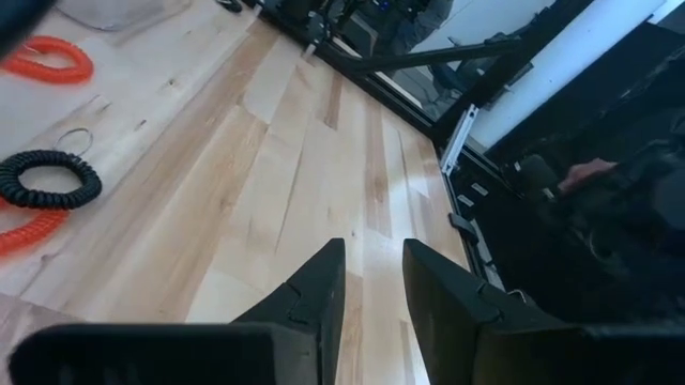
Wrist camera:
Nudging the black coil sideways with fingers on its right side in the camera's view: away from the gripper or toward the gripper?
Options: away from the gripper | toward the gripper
away from the gripper
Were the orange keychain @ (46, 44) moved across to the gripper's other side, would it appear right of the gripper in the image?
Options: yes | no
yes
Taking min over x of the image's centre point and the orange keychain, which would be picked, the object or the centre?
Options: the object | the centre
the object
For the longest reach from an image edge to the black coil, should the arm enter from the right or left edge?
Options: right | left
right
